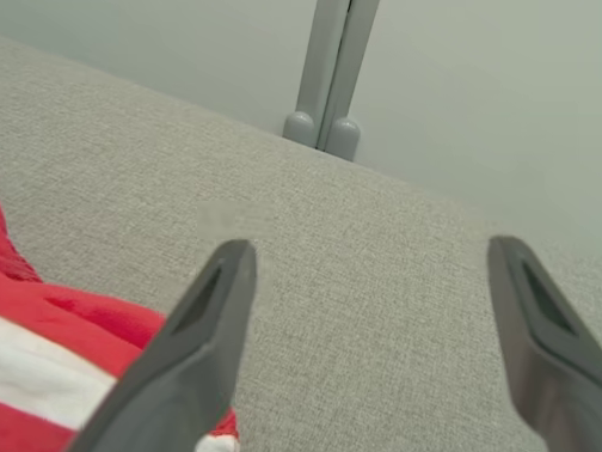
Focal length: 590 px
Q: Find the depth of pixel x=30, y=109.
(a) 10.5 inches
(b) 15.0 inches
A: (b)
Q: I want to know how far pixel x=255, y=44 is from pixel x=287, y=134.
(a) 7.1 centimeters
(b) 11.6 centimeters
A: (b)
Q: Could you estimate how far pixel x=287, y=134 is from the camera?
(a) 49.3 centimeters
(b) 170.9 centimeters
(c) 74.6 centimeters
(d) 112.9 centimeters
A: (c)
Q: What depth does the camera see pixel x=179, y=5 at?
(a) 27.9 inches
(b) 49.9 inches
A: (a)
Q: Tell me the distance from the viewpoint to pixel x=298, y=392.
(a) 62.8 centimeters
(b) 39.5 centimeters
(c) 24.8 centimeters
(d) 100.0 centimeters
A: (c)
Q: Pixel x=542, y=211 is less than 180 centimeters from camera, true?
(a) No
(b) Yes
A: (b)
